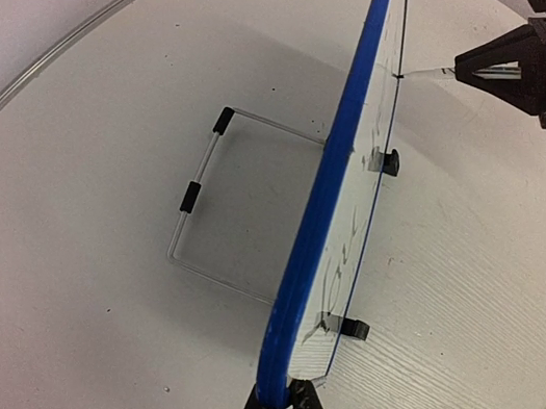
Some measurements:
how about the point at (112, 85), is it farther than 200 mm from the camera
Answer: Yes
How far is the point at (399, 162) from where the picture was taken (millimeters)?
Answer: 334 mm
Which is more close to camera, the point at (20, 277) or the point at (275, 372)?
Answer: The point at (275, 372)
